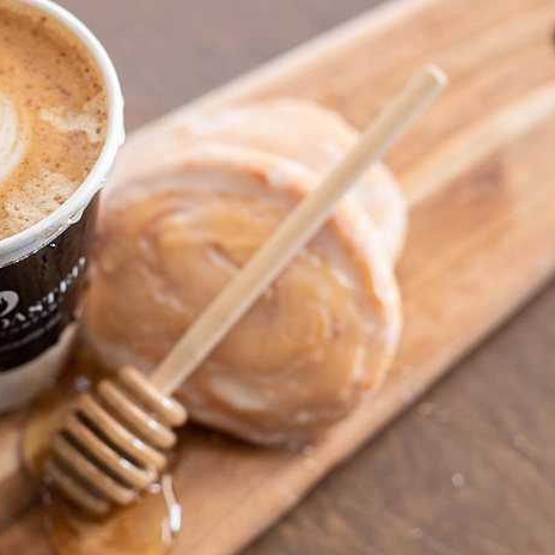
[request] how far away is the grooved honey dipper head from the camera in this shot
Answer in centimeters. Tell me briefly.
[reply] Approximately 36.3 cm.
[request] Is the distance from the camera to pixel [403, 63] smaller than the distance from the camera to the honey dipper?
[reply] Nope
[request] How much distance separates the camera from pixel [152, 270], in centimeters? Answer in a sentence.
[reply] That's 38.0 cm.
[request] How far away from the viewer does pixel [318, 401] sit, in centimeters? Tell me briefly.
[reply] Looks like 37.7 cm.
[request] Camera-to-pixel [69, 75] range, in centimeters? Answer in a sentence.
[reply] Its depth is about 33.5 cm.
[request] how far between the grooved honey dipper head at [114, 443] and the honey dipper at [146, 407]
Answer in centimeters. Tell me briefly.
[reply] About 1.3 cm apart.
